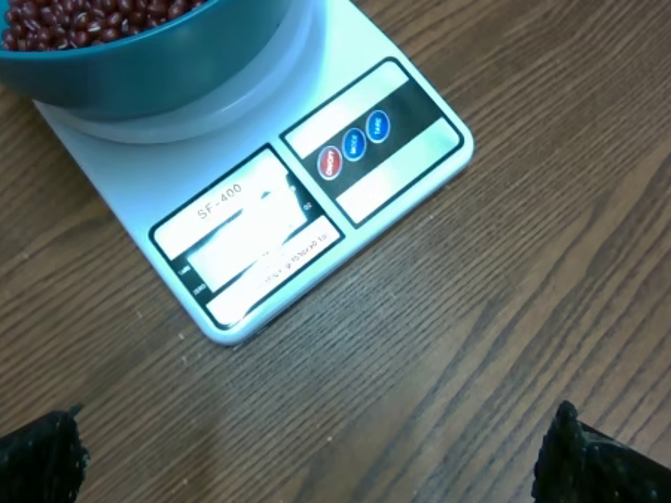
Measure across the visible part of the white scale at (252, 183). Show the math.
Actual size ≈ 15.1 cm
Opposite edges: (129, 231), (387, 37)
Apparent size = √((387 - 129)² + (231 - 37)²) = 323 px
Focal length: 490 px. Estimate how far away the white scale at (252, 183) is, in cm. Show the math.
Distance from the camera = focal length · actual size / apparent size = 490 · 15.1 / 323 = 22.9 cm
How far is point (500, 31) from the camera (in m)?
0.26
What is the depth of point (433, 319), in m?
0.22
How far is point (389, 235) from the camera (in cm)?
22.8
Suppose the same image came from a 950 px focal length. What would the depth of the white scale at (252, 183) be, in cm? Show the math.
Distance from the camera = focal length · actual size / apparent size = 950 · 15.1 / 323 = 44.4 cm
